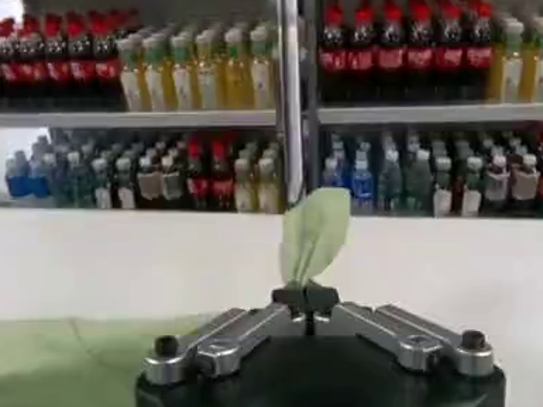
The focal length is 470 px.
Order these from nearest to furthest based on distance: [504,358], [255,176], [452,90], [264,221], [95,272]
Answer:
[504,358]
[95,272]
[264,221]
[452,90]
[255,176]

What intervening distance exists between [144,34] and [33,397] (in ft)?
3.865

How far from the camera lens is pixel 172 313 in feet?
1.374

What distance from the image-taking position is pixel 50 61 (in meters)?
1.299

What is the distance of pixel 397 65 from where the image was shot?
3.810ft

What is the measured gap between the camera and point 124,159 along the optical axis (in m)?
1.414

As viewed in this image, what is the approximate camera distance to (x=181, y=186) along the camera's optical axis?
139.6 cm

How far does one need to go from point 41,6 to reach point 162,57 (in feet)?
1.981

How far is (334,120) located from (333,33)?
0.709 feet

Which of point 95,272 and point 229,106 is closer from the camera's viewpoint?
point 95,272

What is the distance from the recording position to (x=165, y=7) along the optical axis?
1475 millimetres

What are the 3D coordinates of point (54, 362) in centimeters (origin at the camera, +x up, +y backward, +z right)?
(-12.2, -36.6, -16.6)

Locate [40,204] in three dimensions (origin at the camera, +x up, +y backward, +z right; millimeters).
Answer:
(-4, -1489, -722)

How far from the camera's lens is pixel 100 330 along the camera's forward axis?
0.400 m

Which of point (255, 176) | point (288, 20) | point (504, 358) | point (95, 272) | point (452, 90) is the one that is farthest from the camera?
point (255, 176)

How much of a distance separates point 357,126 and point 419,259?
105.9 cm

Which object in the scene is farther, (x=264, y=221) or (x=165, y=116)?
(x=165, y=116)

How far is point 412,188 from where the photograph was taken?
1268 mm

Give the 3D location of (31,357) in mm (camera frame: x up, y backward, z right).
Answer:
(-120, -374, -188)

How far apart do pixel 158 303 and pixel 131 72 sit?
0.995m

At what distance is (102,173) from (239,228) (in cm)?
99.1

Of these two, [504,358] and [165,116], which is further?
[165,116]

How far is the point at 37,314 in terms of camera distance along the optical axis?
0.433 m
